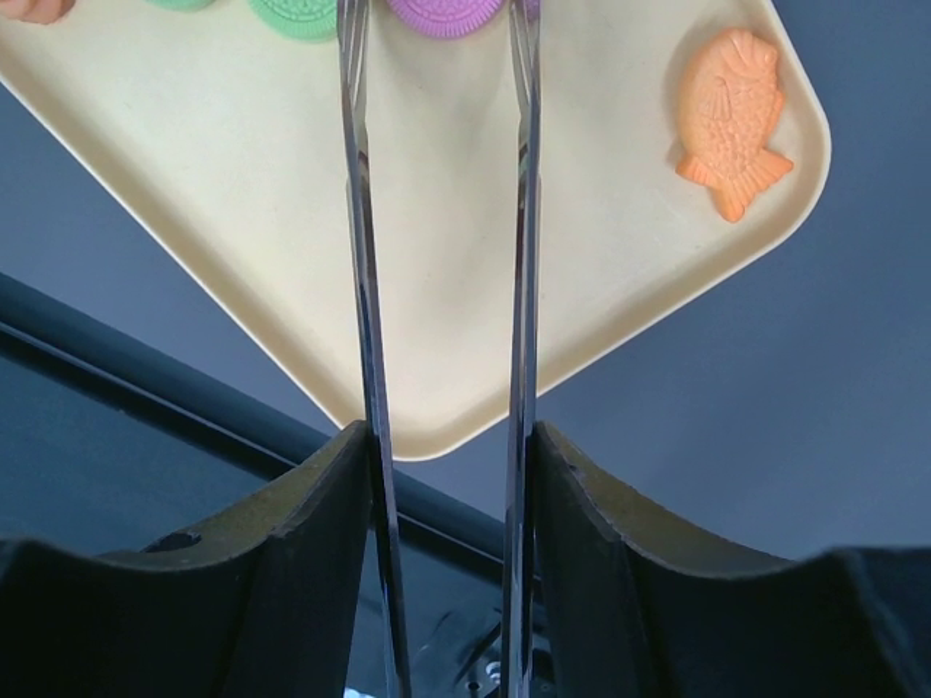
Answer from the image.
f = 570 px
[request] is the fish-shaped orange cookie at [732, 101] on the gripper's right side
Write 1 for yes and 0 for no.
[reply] 1
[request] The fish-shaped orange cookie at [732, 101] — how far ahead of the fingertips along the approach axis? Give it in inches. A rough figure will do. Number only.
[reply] 4
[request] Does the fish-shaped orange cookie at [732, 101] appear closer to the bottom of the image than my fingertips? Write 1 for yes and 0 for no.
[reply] 0
